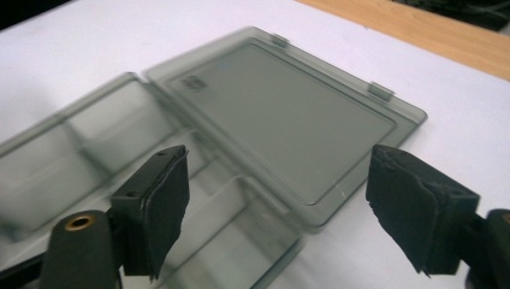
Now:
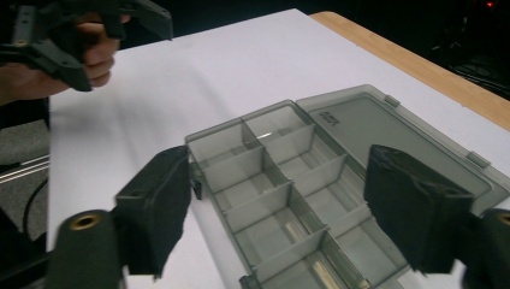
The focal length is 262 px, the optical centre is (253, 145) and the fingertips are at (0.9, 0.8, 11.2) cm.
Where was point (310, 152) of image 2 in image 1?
[177, 134]
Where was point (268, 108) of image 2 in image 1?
[101, 92]
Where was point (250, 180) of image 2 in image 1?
[95, 193]
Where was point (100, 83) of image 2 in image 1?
out of view
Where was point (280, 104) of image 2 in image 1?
[119, 81]
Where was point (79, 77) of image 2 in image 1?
out of view
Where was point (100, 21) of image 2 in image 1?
out of view
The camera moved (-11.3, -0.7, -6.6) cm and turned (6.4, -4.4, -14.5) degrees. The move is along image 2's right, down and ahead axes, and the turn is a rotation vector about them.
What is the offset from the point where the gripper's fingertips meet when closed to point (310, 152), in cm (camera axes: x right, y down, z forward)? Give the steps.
Match in image 1: (177, 134)
Lens distortion: small
Without the rotation = (177, 134) rotated by (-6.4, 4.4, 14.5) degrees = (200, 147)
Disparity in x = 200 - 310 = -110 px
Pixels from centre = 200 - 253 = -53 px
Depth = (focal length * move right - pixels from centre * move ahead) / disparity = (262 * (-11.3) - (-53) * (-6.6)) / (-110) = (-2960.6 - 349.8) / (-110) = -3310.4 / (-110) = 30.1 cm
Right of the camera = (x - centre x) * depth / focal length = (310 - 253) * 30.1 / 262 = 6.5 cm
Down from the camera = (y - centre y) * depth / focal length = (152 - 145) * 30.1 / 262 = 0.8 cm
Offset = (right, down, depth) - fingertips = (6.5, 0.8, 30.1) - (0.9, 0.8, 11.2) = (5.6, 0.0, 18.9) cm
Is that point where the fingertips would close? no
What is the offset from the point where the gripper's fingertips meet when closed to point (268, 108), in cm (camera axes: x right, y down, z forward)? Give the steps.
Match in image 1: (101, 92)
Lens distortion: small
Without the rotation = (101, 92) rotated by (-6.4, 4.4, 14.5) degrees = (143, 92)
Disparity in x = 143 - 268 = -125 px
Pixels from centre = 143 - 253 = -110 px
Depth = (focal length * move right - pixels from centre * move ahead) / disparity = (262 * (-11.3) - (-110) * (-6.6)) / (-125) = (-2960.6 - 726) / (-125) = -3686.6 / (-125) = 29.5 cm
Right of the camera = (x - centre x) * depth / focal length = (268 - 253) * 29.5 / 262 = 1.7 cm
Down from the camera = (y - centre y) * depth / focal length = (108 - 145) * 29.5 / 262 = -4.2 cm
Offset = (right, down, depth) - fingertips = (1.7, -4.2, 29.5) - (0.9, 0.8, 11.2) = (0.8, -5.0, 18.3) cm
Is that point where the fingertips would close? no
